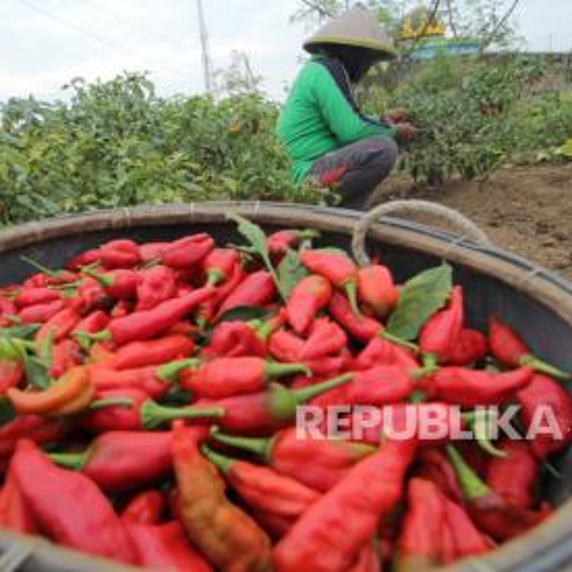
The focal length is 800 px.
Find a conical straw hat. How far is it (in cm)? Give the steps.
Pixel: (353, 32)
Edges: (305, 42), (386, 34)
Span in the image = √((386 - 305)² + (42 - 34)²) = 81 px
Actual span ≈ 35.9 cm
Depth = focal length × actual span / span in the image = 800 × 35.9 / 81 = 354.6 cm
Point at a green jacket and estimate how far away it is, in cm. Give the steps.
Pixel: (322, 117)
Edges: (301, 179), (334, 67)
Span in the image = √((334 - 301)² + (179 - 67)²) = 117 px
Actual span ≈ 53.5 cm
Depth = focal length × actual span / span in the image = 800 × 53.5 / 117 = 365.8 cm
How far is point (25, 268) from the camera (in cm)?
203.5
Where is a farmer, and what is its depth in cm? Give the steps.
Pixel: (336, 112)
Edges: (340, 204), (345, 13)
Span in the image = √((345 - 340)² + (204 - 13)²) = 191 px
Actual span ≈ 86.3 cm
Depth = focal length × actual span / span in the image = 800 × 86.3 / 191 = 361.5 cm
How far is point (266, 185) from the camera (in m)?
3.133
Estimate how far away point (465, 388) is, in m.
1.479
